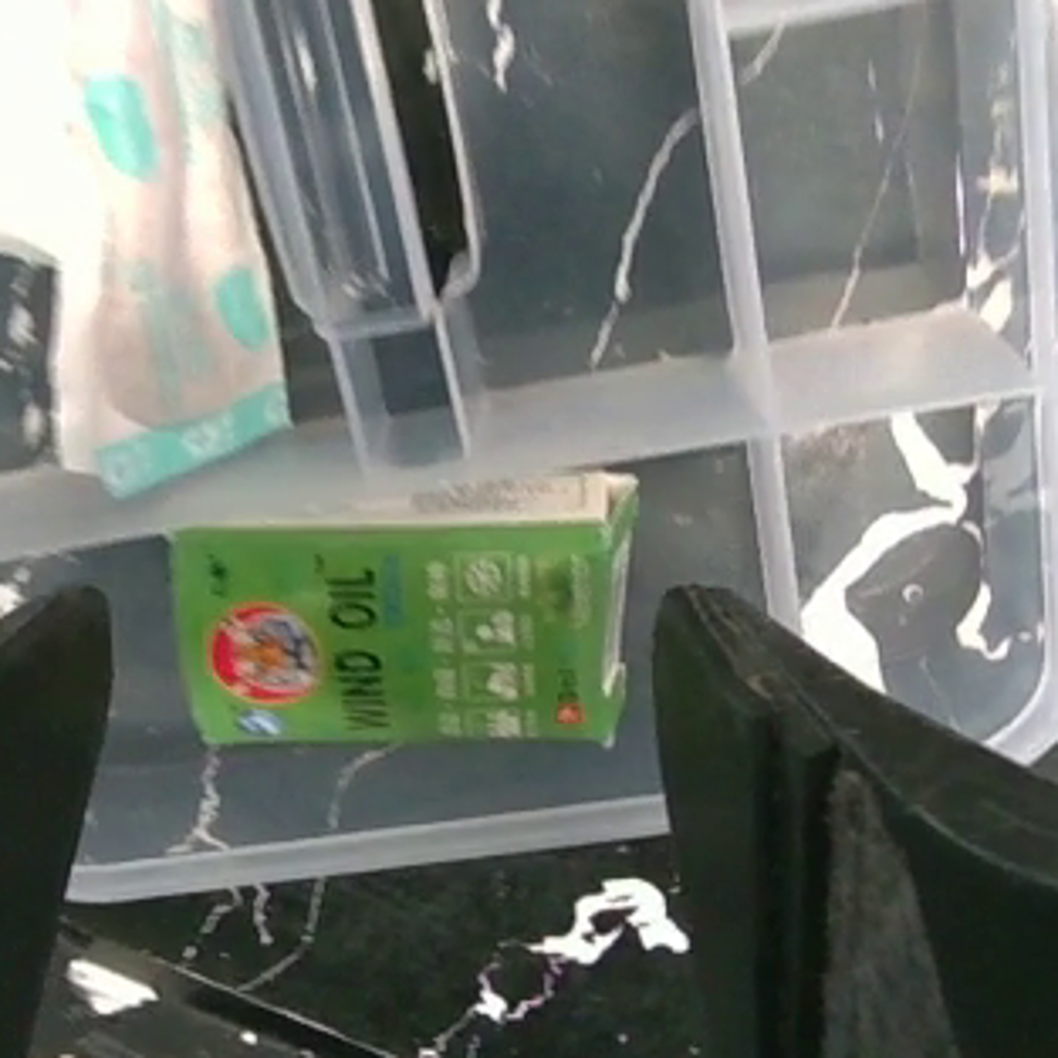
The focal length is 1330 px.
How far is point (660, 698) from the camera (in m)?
0.145
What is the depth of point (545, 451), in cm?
18.1
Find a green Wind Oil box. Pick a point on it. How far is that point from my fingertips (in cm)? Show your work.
Where the fingertips would meet: pixel (379, 608), depth: about 14.9 cm
Green Wind Oil box: pixel (444, 613), depth: about 16.9 cm
Forward = object depth - fingertip depth = 16.9 - 14.9 = 2.0 cm
Right of the fingertips: about 0.7 cm
Down from the fingertips: about 0.3 cm
Total distance = sqrt(forward^2 + right^2 + down^2) = sqrt(2.0^2 + 0.7^2 + 0.3^2) = 2.1 cm
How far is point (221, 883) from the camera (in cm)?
19.9
